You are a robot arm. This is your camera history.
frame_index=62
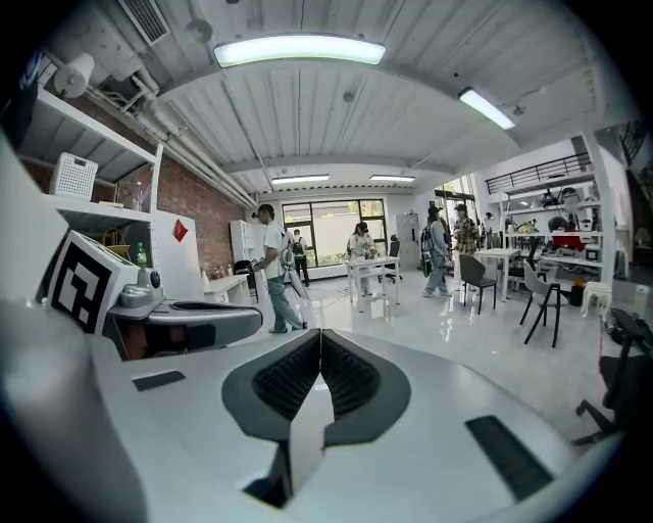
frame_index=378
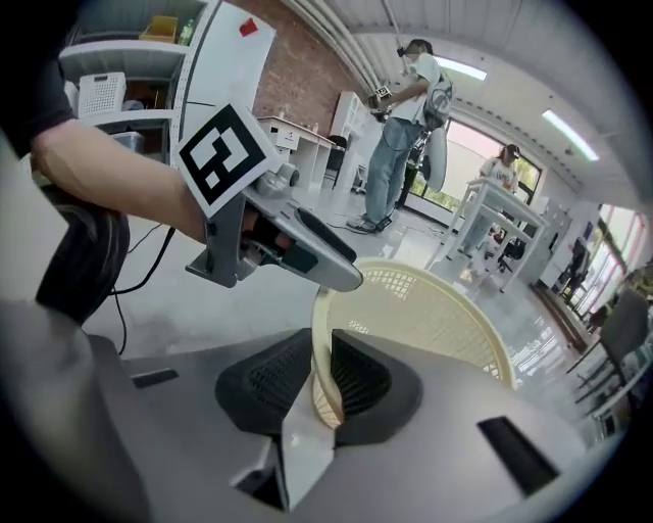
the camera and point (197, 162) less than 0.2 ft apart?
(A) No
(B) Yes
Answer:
A
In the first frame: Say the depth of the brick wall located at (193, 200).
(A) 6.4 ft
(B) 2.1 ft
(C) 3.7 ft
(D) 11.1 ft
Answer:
A
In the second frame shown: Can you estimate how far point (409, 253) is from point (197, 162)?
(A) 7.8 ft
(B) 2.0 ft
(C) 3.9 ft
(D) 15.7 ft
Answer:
C
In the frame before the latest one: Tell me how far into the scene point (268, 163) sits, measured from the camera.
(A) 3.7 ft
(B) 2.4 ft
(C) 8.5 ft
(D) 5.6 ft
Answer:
C
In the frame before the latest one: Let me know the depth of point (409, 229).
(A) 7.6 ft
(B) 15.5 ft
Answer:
B
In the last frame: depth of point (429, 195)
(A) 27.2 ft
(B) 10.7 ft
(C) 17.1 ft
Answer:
B
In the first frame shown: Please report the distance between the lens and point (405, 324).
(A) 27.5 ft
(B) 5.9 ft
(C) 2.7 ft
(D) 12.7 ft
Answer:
B
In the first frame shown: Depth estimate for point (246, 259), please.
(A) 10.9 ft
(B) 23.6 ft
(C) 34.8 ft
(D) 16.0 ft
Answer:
A
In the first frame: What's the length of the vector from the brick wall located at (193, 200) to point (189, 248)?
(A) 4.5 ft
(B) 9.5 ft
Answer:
A
